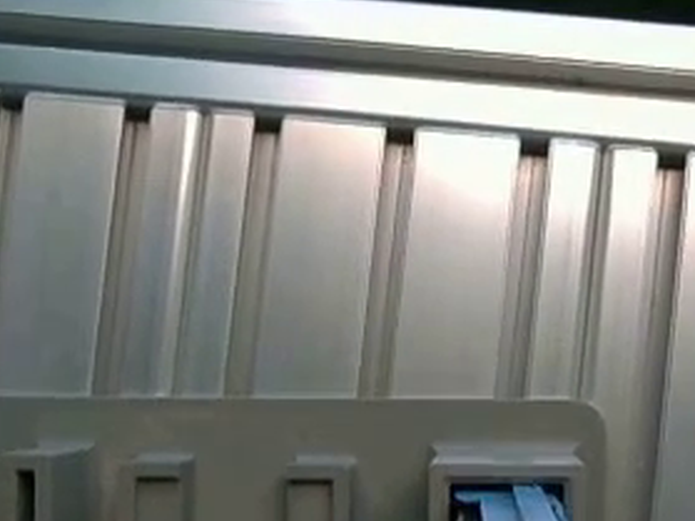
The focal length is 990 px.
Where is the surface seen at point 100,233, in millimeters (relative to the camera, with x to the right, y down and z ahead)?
(-72, -8, 303)

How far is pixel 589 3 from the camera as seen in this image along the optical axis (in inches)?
43.48

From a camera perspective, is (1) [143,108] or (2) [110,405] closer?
(2) [110,405]

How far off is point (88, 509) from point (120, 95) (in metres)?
0.122

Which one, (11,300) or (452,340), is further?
(11,300)

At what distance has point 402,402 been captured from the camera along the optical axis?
277 mm

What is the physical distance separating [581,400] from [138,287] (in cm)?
13.4

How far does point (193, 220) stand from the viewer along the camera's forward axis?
29.9 centimetres

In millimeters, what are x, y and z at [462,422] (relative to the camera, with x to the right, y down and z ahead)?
(32, 46, 274)

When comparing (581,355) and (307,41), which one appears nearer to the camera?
(581,355)

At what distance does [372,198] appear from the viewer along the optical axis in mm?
292

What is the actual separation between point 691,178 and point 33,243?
19.5 centimetres

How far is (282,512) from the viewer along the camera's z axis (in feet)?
0.910

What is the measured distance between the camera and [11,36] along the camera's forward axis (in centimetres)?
31.5

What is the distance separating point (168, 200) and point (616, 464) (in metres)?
0.152

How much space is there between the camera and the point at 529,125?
287mm

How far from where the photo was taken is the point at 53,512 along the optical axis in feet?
0.873

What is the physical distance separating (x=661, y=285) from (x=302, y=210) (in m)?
0.107

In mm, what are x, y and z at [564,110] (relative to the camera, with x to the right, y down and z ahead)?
(63, -43, 286)

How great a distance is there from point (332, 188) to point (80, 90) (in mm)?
82

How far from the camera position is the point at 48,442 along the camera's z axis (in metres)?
0.284
